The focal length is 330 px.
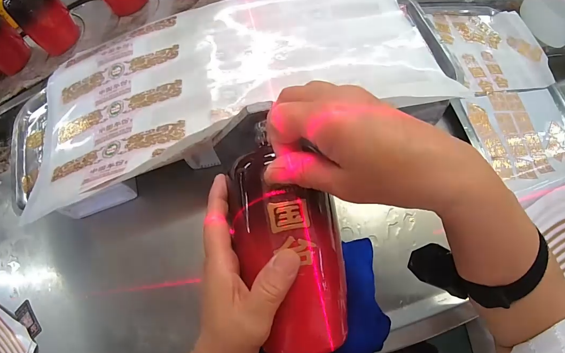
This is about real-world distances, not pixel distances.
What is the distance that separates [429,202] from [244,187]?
138 millimetres

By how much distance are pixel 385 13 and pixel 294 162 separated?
0.34 metres

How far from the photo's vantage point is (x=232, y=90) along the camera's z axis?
0.36 m

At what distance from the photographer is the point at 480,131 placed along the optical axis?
39.7cm

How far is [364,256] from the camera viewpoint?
32.5 cm

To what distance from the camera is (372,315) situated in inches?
11.37

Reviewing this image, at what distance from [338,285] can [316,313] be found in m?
0.03

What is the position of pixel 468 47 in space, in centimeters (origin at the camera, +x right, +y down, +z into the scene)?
(31.3, -22.0, 45.8)

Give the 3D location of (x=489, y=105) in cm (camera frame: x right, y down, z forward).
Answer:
(31.1, -11.1, 41.6)

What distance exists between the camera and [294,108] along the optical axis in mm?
194

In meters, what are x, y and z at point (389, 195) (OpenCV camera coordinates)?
(0.060, 0.010, 0.177)

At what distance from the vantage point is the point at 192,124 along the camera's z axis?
343 millimetres

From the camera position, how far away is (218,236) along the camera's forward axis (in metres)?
0.24

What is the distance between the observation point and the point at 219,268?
22.5 cm

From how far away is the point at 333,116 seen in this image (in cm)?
17.6
